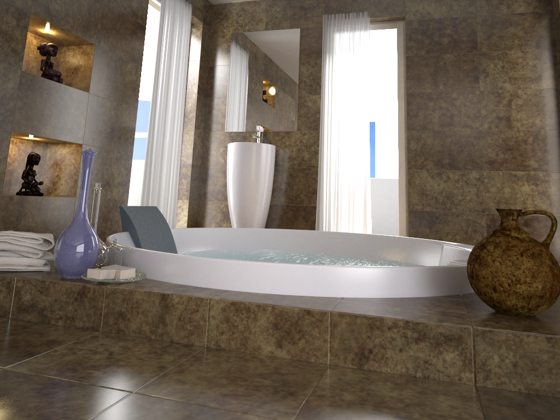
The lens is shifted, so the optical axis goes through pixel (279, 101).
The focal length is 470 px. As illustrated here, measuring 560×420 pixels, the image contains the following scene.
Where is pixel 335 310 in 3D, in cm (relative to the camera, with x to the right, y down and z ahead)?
(14, 53, 120)

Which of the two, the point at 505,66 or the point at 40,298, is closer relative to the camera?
the point at 40,298

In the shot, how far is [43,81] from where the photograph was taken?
2.91 m

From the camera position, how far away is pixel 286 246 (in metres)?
2.99

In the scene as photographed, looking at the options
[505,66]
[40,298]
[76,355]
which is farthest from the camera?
[505,66]

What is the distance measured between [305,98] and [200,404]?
3.87 m

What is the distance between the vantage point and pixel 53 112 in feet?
9.78

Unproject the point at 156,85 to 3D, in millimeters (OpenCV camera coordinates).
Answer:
(-1054, -138, 4022)

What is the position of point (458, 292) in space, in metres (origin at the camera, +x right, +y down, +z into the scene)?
(0.56, 0.60, 1.49)

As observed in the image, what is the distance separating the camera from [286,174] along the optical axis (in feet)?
15.1

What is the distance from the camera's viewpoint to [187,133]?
15.7 feet

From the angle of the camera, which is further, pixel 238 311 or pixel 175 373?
pixel 238 311

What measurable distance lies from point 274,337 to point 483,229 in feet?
10.9

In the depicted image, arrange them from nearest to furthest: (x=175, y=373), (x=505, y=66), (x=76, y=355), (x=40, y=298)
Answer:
(x=175, y=373) → (x=76, y=355) → (x=40, y=298) → (x=505, y=66)

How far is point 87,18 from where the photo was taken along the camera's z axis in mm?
3295

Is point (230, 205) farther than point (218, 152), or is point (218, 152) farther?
point (218, 152)

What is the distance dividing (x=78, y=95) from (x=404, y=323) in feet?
8.89

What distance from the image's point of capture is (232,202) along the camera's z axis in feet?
14.1

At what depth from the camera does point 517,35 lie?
4243mm

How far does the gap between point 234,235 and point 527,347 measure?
2.09m

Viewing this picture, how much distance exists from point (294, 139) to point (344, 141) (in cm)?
50

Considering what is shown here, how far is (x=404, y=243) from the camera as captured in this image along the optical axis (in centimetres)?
277

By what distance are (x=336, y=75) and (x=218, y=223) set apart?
73.7 inches
